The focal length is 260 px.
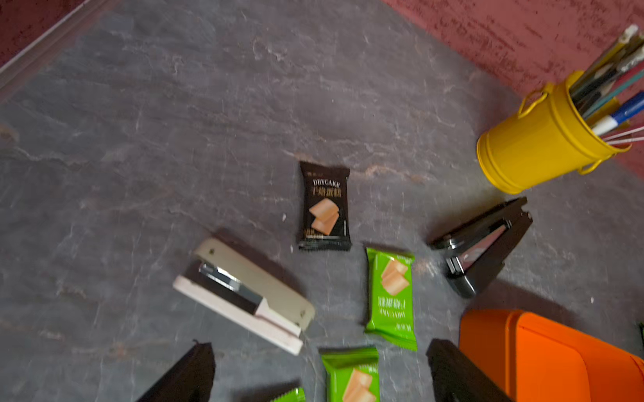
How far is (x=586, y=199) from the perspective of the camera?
421mm

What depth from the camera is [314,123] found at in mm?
298

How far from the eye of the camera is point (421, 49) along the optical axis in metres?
0.405

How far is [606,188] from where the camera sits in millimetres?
449

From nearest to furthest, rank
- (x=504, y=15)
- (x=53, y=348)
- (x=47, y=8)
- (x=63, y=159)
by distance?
(x=53, y=348)
(x=63, y=159)
(x=47, y=8)
(x=504, y=15)

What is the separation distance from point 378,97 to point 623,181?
0.496 meters

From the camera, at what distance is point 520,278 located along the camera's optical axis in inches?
12.74

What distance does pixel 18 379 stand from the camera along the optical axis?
164 mm

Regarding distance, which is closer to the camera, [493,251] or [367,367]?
[367,367]

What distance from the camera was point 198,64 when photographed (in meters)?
0.275

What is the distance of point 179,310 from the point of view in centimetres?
20.1

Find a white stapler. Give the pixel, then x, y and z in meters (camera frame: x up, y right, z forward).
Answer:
(245, 293), at (-0.065, -0.058, 0.198)

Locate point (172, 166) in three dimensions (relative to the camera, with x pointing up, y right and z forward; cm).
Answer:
(2.9, -13.2, 23.4)

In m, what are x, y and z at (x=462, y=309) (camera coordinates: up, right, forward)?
(-0.110, 0.151, 0.283)

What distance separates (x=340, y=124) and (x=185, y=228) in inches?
7.58

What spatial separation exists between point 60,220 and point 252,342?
0.549ft

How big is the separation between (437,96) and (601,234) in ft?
1.071

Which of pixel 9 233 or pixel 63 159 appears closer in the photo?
pixel 9 233
